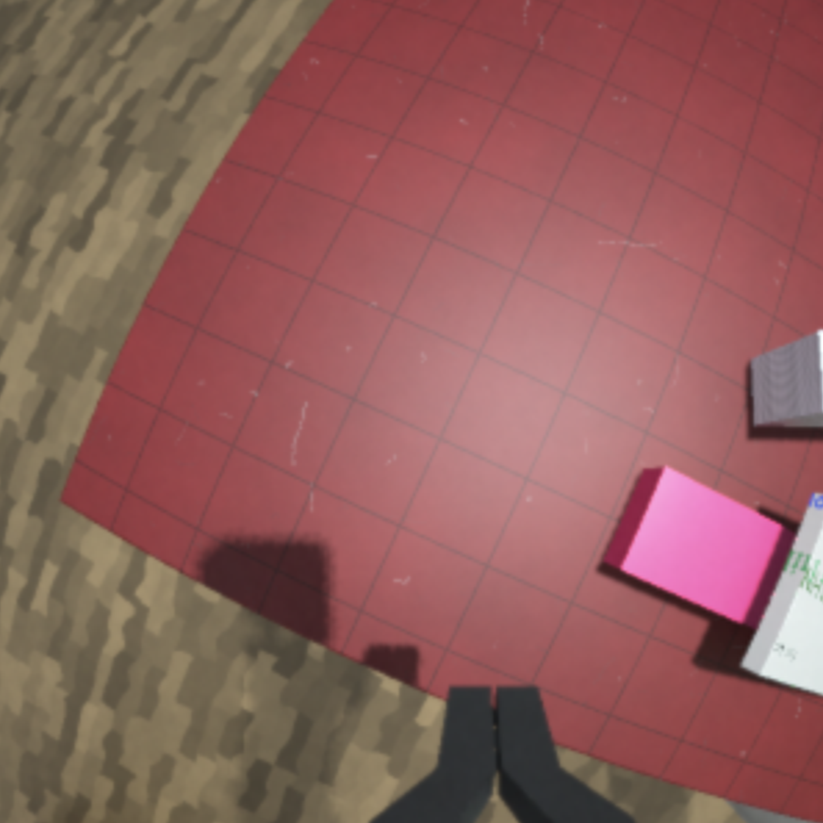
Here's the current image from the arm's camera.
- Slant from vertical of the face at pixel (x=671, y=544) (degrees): 90°
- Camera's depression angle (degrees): 83°
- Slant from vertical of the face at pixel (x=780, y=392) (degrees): 0°
